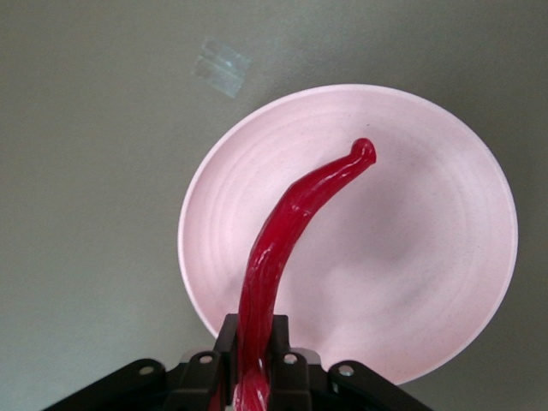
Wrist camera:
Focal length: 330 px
Find a red chili pepper and give the pixel. (287, 232)
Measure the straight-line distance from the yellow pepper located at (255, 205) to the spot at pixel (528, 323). not in frame
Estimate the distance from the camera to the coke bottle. not in this picture
